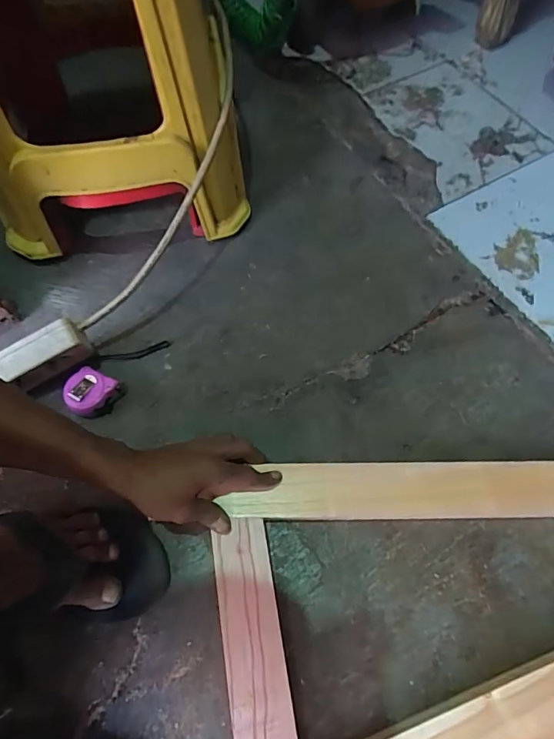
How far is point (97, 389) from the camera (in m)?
0.54
